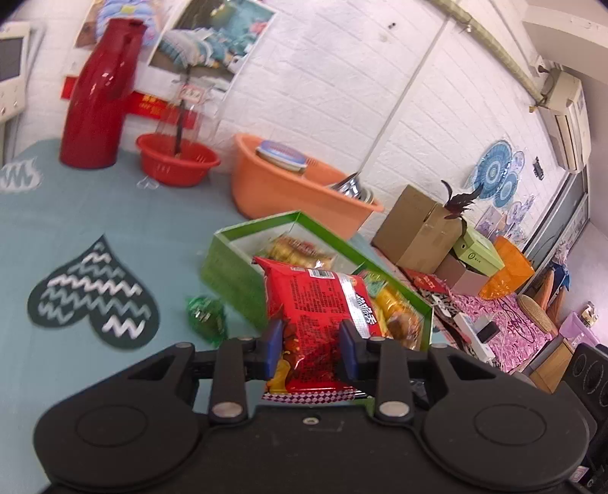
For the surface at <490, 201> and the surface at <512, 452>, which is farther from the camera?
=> the surface at <490, 201>
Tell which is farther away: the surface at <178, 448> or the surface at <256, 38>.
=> the surface at <256, 38>
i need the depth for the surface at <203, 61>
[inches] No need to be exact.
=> 18 inches
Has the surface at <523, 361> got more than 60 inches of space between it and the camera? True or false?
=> false
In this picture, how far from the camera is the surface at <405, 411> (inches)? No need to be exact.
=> 2 inches
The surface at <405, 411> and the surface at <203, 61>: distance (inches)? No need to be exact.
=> 25 inches
